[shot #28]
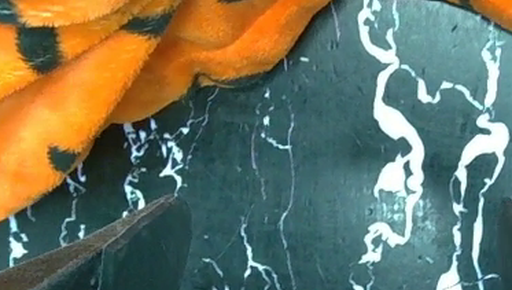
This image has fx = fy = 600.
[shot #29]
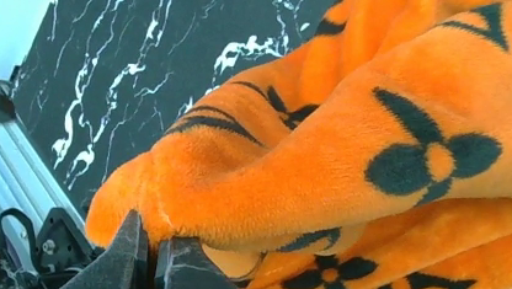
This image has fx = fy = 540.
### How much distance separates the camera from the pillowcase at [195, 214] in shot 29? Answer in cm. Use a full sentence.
The distance between the camera and the pillowcase at [195, 214] in shot 29 comes out to 12.4 cm.

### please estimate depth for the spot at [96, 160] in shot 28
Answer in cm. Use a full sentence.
The scene depth at the spot at [96, 160] in shot 28 is 34.0 cm.

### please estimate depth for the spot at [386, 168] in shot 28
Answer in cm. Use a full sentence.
Seen from the camera, the spot at [386, 168] in shot 28 lies at a depth of 28.5 cm.

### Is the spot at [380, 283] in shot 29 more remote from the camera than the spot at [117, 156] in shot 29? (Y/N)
N

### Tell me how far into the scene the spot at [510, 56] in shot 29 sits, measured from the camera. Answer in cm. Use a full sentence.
Along the camera's viewing axis, the spot at [510, 56] in shot 29 is 21.7 cm out.

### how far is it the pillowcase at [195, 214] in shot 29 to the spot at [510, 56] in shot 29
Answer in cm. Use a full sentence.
distance from the pillowcase at [195, 214] in shot 29 to the spot at [510, 56] in shot 29 is roughly 15.3 cm

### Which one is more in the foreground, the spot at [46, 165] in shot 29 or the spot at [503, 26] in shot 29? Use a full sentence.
Between the spot at [503, 26] in shot 29 and the spot at [46, 165] in shot 29, the nearer to the camera turns out to be the spot at [503, 26] in shot 29.

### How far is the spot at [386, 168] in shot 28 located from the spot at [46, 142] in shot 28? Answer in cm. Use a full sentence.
Measured in 3D, the distance from the spot at [386, 168] in shot 28 to the spot at [46, 142] in shot 28 is 14.9 cm.

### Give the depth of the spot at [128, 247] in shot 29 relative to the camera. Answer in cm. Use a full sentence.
From the lens, the spot at [128, 247] in shot 29 is about 10.6 cm away.

